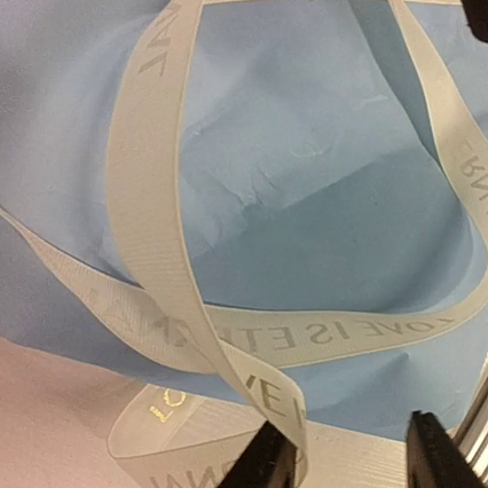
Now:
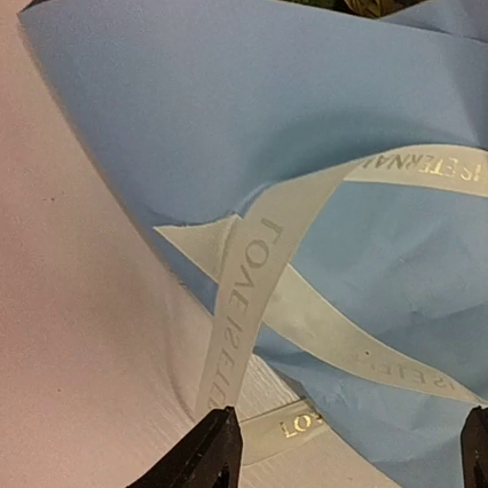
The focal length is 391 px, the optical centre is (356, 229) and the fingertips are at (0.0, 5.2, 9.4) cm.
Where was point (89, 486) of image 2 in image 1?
out of view
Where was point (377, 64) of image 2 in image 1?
out of view
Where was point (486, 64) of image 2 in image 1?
out of view
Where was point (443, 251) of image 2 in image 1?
[272, 98]
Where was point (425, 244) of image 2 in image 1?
[235, 96]
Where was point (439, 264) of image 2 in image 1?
[268, 116]
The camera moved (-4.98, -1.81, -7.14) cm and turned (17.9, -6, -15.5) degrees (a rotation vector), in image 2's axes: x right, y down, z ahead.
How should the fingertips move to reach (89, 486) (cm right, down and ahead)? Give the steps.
In image 1: out of view, so can't triangulate
Depth by eye ≈ 13.7 cm
Right of the camera ≈ -13.7 cm
Down from the camera ≈ 13.1 cm
From the fingertips = (right, down, depth) − fingertips = (-13.7, 13.1, 13.7) − (0.0, 5.2, 9.4) = (-13.7, 7.9, 4.3) cm
Would closing now pinch that exact spot? no
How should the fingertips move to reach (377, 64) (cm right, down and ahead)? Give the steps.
In image 1: out of view, so can't triangulate
Depth by eye ≈ 15.6 cm
Right of the camera ≈ 0.9 cm
Down from the camera ≈ -7.0 cm
From the fingertips = (right, down, depth) − fingertips = (0.9, -7.0, 15.6) − (0.0, 5.2, 9.4) = (0.9, -12.2, 6.2) cm
Would closing now pinch that exact spot? no
